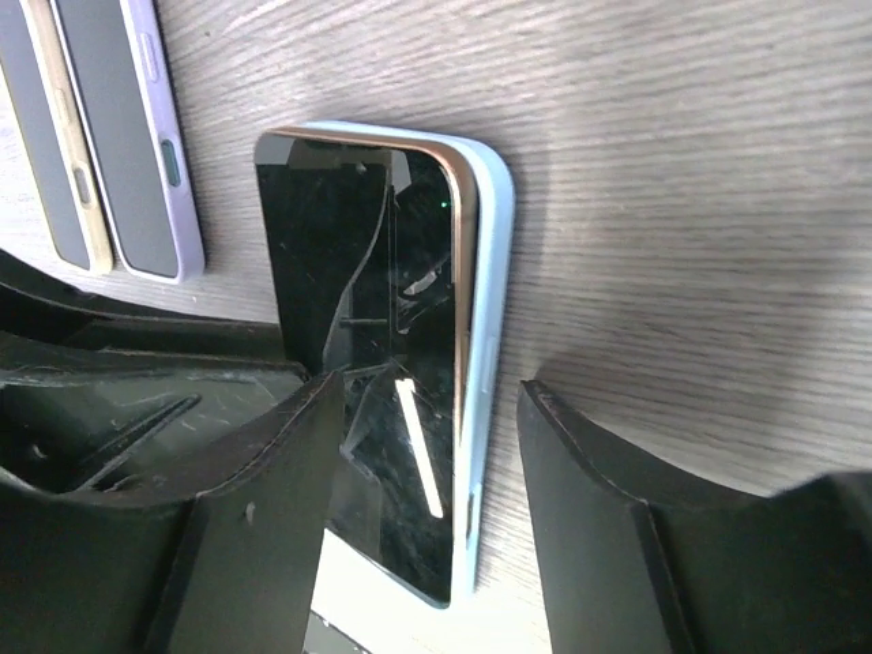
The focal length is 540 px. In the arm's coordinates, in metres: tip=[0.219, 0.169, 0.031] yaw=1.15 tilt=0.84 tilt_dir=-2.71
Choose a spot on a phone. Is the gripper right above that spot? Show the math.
Phone: pixel (111, 37)
Where the gripper would land: (428, 390)
Error right in the image ~ -0.174 m
Error up in the image ~ 0.103 m
Image right, in the arm's axes = (cos(yaw), sin(yaw)) = (cos(1.15), sin(1.15)) = (0.408, 0.913)
Image up, in the arm's axes = (-sin(yaw), cos(yaw)) = (-0.913, 0.408)
Move = error right * image right + error up * image up = -0.174 * (0.408, 0.913) + 0.103 * (-0.913, 0.408) = (-0.165, -0.117) m
Target = tip + move = (0.219, 0.169) + (-0.165, -0.117) = (0.054, 0.052) m
Length of the move = sqrt((-0.165)**2 + (-0.117)**2) = 0.202 m
Lined up (within 0.02 m)? 0.202 >= 0.02, so no
